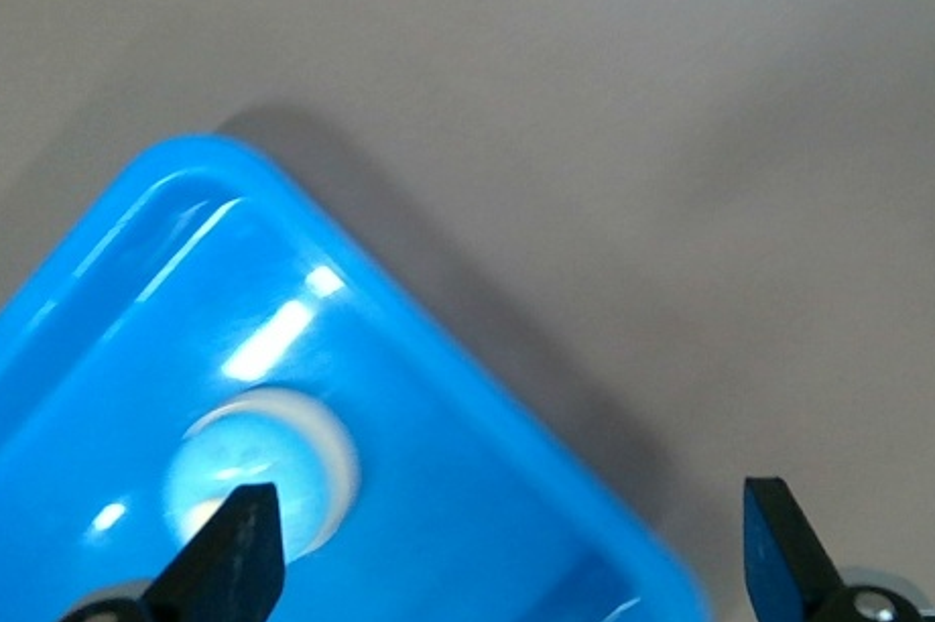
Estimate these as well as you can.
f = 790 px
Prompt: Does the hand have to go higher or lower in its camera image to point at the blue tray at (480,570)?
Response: down

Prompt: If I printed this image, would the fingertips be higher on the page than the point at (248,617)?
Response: yes

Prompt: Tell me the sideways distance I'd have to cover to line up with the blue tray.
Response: 20 millimetres to the left

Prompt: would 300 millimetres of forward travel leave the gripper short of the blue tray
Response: no

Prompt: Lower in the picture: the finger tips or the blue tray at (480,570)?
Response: the blue tray at (480,570)

